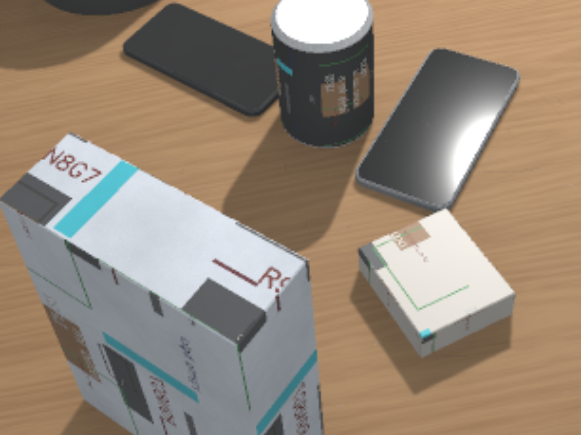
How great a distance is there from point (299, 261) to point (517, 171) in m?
0.34

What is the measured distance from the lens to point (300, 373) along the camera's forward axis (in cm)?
55.5

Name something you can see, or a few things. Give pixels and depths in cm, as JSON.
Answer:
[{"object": "phone", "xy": [207, 57], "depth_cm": 87.9}, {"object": "can", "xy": [325, 63], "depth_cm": 74.3}]

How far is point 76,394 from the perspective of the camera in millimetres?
700

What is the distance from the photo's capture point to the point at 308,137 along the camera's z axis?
80.9cm

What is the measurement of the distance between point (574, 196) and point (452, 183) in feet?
0.28

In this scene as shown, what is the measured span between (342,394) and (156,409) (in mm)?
136

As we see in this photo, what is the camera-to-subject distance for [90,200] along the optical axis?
1.722 feet

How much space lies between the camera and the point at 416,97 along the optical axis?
835 mm

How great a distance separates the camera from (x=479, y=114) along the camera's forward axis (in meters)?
0.82

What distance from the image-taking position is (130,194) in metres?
0.53

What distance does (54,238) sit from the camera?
51.8 cm

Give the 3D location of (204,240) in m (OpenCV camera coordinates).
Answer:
(-0.042, 0.011, 0.505)

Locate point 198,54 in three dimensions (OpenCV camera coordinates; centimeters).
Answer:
(-7.8, -13.9, 88.3)
